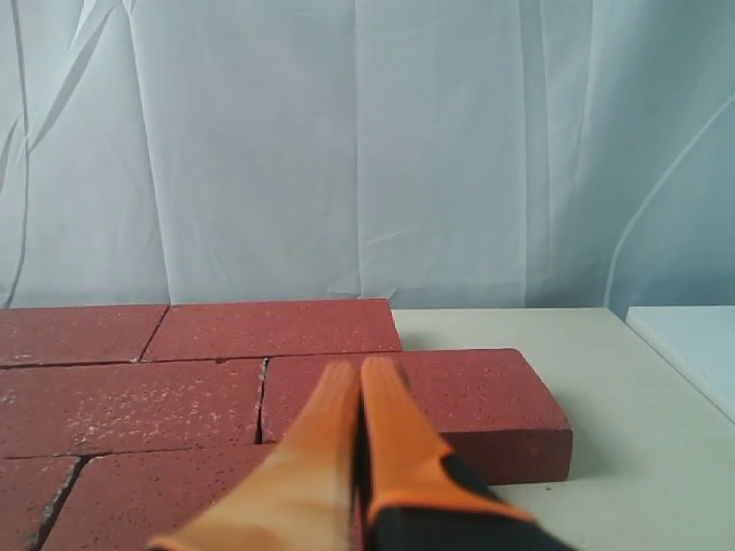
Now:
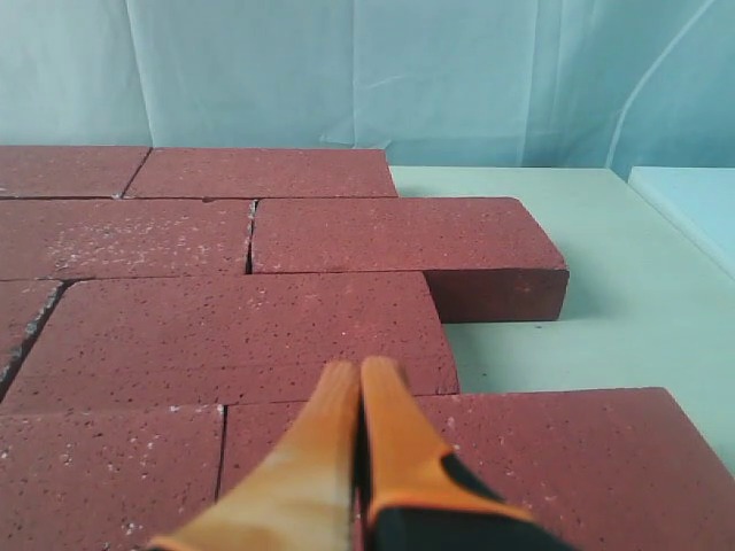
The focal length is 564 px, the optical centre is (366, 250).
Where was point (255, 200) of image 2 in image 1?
[266, 359]
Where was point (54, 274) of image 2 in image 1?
[72, 450]
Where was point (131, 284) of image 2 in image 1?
[145, 458]
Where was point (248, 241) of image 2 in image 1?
[258, 406]
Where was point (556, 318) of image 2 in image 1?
[565, 478]
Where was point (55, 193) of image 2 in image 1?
[77, 359]
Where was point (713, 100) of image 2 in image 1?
[700, 242]
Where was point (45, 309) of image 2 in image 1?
[62, 489]
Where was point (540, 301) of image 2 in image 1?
[547, 461]
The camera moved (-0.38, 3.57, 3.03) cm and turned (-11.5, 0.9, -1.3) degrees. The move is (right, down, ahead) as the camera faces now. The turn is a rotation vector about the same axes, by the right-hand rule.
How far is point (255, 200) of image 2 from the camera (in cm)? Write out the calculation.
Match in image 1: (266, 359)
Lens distortion: small
Without the rotation = (266, 359) rotated by (11.5, -0.9, 1.3) degrees = (258, 242)
Parallax in y = 242 − 200 = 42 px
Pixels from centre = 242 − 250 = -8 px
Depth = (focal length × move down − pixels from centre × move ahead) / parallax = (564 × 3.57 − (-8) × 3.03) / 42 = (2013.48 − (-24.24)) / 42 = 2037.72 / 42 = 48.5 cm
